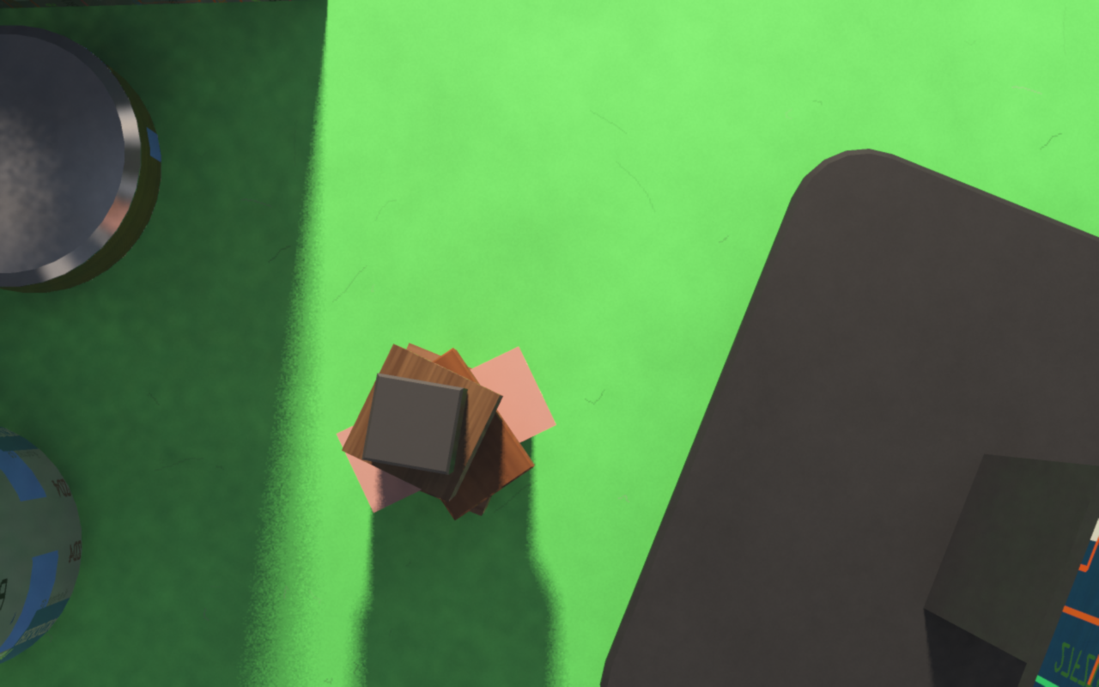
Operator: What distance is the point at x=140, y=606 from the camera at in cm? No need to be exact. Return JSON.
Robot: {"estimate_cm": 52}
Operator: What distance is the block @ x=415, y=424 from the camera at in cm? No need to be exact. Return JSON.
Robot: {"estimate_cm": 38}
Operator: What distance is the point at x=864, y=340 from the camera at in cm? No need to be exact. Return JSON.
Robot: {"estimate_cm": 51}
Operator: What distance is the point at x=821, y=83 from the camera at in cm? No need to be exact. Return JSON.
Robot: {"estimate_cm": 53}
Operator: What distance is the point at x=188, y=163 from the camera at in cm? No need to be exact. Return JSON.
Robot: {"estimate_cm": 53}
